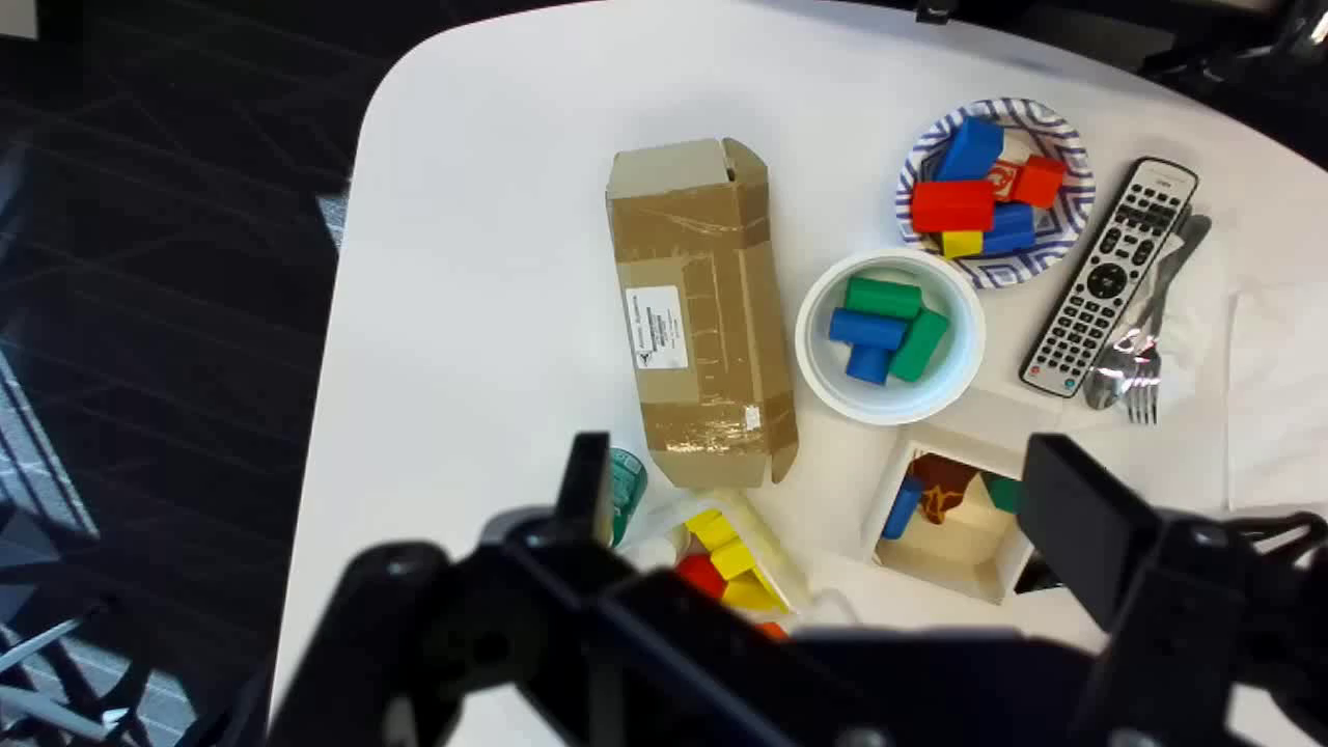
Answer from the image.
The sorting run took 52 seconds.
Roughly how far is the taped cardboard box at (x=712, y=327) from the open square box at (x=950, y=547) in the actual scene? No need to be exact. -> 323 mm
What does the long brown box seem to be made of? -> Brown cardboard
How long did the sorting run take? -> The sorting run took 52 seconds.
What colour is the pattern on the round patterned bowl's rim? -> Blue
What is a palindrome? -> A palindrome is a word or phrase that reads the same forwards and backwards.
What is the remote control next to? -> The remote control is next to a fork and a spoon.
